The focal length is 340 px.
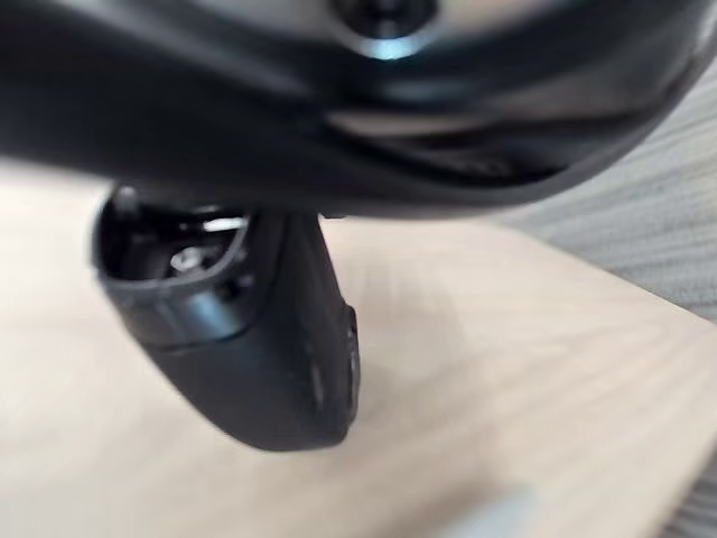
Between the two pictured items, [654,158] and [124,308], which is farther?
[654,158]

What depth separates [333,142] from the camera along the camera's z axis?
0.062 m

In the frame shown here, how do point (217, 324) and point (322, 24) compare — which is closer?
point (217, 324)

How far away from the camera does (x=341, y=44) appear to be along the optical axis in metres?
0.069

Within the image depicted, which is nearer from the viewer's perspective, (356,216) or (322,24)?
(322,24)

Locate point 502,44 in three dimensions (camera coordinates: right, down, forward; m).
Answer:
(0.030, -0.050, 0.073)

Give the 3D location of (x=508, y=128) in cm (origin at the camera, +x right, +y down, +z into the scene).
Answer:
(3.2, -3.4, 7.7)

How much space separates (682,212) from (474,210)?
2.163 ft

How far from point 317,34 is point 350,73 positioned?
25 mm

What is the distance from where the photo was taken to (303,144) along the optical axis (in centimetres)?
5.9

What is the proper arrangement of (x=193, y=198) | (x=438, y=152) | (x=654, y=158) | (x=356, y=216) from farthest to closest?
1. (x=654, y=158)
2. (x=356, y=216)
3. (x=438, y=152)
4. (x=193, y=198)

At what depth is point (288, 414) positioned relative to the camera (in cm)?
9.6

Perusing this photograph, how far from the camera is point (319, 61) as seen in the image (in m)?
0.061

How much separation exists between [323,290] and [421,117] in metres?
0.047

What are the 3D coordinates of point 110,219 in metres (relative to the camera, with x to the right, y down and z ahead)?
(-0.047, -0.011, 0.063)

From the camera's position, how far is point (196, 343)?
0.071m

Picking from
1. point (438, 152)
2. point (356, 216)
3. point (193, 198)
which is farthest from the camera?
point (356, 216)

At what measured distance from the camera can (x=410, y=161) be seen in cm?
7.6

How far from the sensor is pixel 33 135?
44mm

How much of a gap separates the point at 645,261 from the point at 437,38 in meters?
0.688

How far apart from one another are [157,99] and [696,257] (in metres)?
0.732

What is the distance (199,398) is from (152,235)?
0.044 meters

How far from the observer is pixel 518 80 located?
0.074 meters
